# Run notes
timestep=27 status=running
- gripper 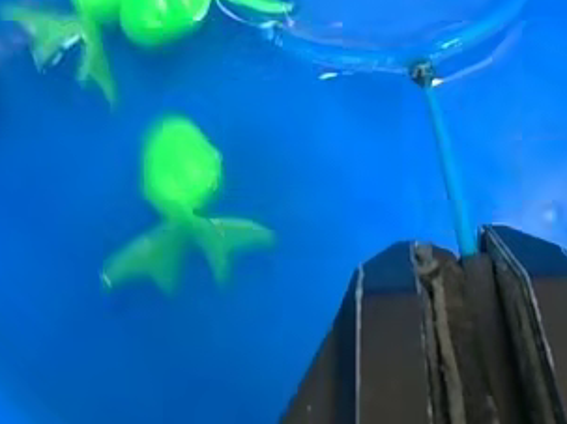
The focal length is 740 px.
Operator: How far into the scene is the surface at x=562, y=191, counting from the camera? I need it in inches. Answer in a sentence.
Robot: By my estimate, the surface at x=562, y=191 is 6.2 inches from the camera.
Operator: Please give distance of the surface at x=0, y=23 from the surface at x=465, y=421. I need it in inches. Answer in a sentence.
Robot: The real-world distance between the surface at x=0, y=23 and the surface at x=465, y=421 is approximately 7.1 inches.
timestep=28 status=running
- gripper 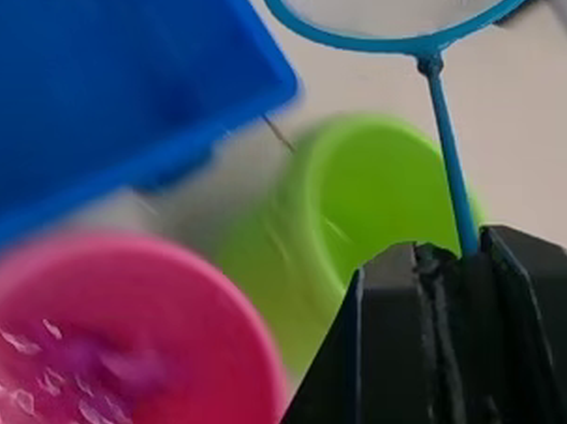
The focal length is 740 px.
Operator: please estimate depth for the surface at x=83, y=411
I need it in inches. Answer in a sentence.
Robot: The camera sees the surface at x=83, y=411 at a depth of 11.0 inches.
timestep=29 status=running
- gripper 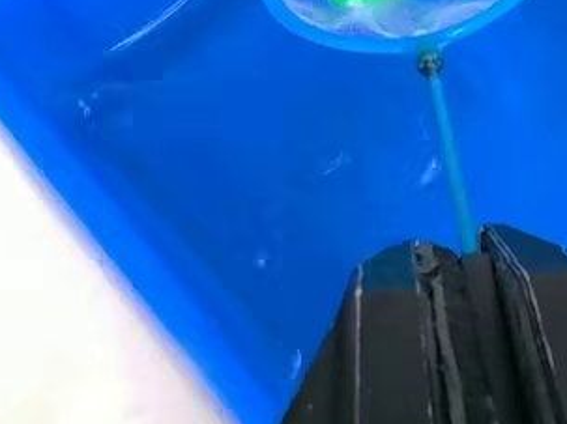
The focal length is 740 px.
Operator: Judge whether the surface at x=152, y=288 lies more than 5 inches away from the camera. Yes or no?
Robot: Yes
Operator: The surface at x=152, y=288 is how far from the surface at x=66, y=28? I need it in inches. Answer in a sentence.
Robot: The surface at x=66, y=28 and the surface at x=152, y=288 are 5.3 inches apart.
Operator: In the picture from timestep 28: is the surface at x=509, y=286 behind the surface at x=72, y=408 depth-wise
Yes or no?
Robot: No
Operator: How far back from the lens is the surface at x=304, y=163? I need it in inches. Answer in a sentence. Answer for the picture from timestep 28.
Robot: The surface at x=304, y=163 lies at roughly 11.9 inches from the camera.
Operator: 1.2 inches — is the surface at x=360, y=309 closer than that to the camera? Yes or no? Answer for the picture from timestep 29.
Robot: No
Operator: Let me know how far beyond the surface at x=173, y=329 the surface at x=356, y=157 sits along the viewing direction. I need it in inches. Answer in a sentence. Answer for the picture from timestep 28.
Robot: The extra depth of the surface at x=356, y=157 over the surface at x=173, y=329 is 2.6 inches.
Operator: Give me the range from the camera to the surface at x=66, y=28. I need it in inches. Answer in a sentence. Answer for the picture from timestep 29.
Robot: Looking through the camera, the surface at x=66, y=28 is about 11.9 inches away.
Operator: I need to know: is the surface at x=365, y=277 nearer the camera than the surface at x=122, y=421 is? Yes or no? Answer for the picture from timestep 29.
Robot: Yes
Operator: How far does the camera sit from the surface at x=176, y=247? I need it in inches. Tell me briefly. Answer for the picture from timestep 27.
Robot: The surface at x=176, y=247 sits 6.7 inches from the camera.
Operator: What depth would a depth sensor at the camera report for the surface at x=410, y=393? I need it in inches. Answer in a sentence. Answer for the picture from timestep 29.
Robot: The camera is separated from the surface at x=410, y=393 by 2.3 inches.
